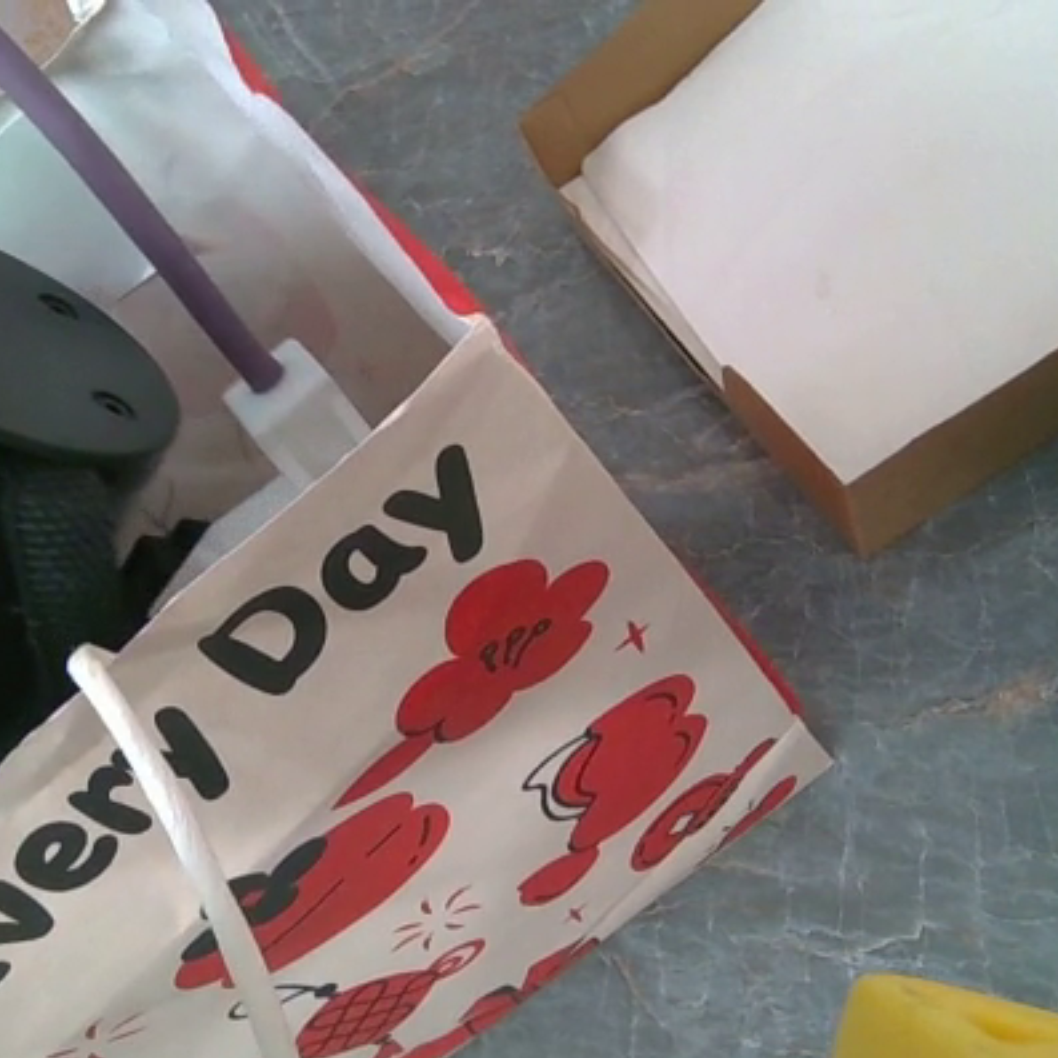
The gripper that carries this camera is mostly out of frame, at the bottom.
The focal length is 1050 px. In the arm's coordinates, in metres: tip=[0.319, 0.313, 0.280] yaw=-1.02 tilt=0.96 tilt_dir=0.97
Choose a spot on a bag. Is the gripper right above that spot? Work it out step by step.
Bag: pixel (459, 720)
Where the gripper would land: (830, 1051)
Offset right in the image ≈ -0.024 m
Offset up in the image ≈ 0.051 m
Image right, in the arm's axes = (cos(yaw), sin(yaw)) = (cos(-1.02), sin(-1.02)) = (0.523, -0.852)
Image up, in the arm's axes = (-sin(yaw), cos(yaw)) = (0.852, 0.523)
Move = offset right * image right + offset up * image up = -0.024 * (0.523, -0.852) + 0.051 * (0.852, 0.523) = (0.031, 0.047) m
Goal = tip + move = (0.319, 0.313) + (0.031, 0.047) = (0.350, 0.360) m
Distance to move = sqrt(0.031^2 + 0.047^2) = 0.056 m
Lined up (within 0.02 m)? 0.056 >= 0.02, so no
